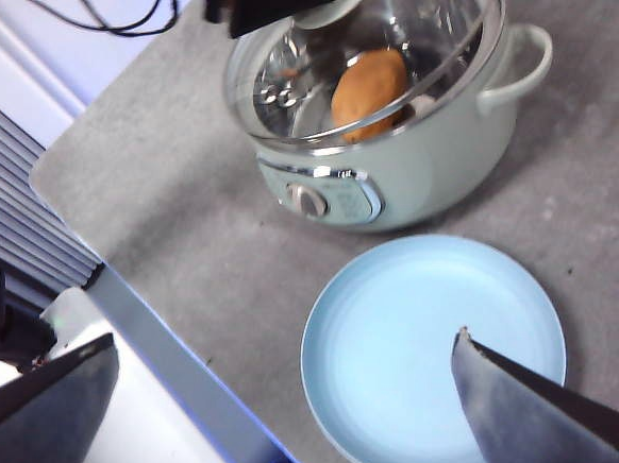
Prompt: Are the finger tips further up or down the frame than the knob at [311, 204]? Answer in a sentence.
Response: In the frame, the finger tips appear further down.

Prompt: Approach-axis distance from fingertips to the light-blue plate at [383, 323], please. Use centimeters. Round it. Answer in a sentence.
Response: Along where the gripper points, the separation between its tips and the light-blue plate at [383, 323] is 25 centimeters.

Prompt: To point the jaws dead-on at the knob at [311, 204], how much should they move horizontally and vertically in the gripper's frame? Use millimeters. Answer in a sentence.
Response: To line the gripper up with the knob at [311, 204] in its own frame, it should move 22 millimeters to the right and 39 millimeters down.

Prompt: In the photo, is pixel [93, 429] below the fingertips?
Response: Yes.

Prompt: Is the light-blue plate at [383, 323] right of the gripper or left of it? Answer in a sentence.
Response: The side of the gripper that the light-blue plate at [383, 323] is on is the right.

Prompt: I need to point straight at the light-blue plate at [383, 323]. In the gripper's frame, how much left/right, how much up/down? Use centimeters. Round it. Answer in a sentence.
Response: To center the light-blue plate at [383, 323] on the tool axis, the gripper moves 9 centimeters to the right and 14 centimeters down.

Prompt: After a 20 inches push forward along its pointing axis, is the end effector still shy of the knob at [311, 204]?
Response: No.

